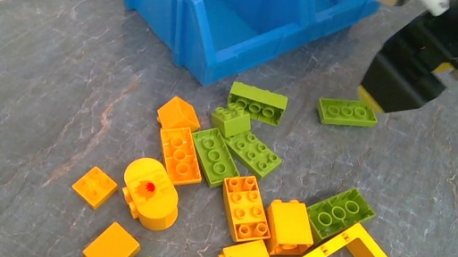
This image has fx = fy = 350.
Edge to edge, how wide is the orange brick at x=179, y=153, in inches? ~1.2 inches.
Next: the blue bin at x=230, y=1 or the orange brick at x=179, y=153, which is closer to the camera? The orange brick.
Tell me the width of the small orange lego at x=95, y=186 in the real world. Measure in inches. ~1.2 inches.
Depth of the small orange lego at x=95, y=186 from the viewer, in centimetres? ~33.9 centimetres.
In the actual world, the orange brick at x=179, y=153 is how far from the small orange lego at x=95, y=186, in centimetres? ~8.9 centimetres.
